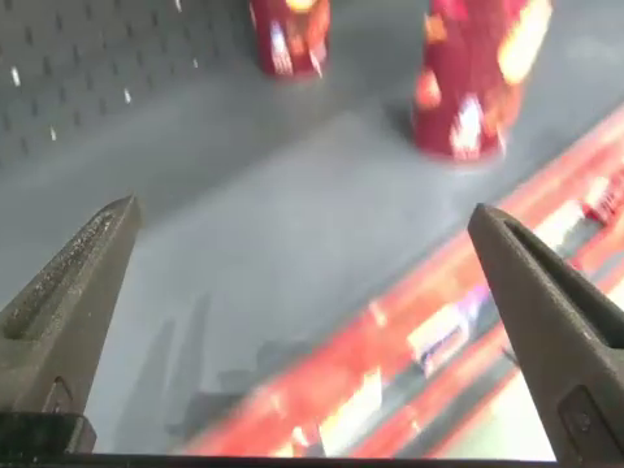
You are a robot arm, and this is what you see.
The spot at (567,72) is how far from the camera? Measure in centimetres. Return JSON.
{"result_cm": 40.2}
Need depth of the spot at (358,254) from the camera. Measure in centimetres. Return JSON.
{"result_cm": 27.2}
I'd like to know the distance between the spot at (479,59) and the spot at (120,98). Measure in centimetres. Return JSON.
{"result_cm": 28.9}
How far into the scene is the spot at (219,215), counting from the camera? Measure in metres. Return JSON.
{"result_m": 0.297}
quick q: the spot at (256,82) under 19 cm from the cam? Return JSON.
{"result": false}
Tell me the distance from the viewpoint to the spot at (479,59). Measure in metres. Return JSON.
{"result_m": 0.268}
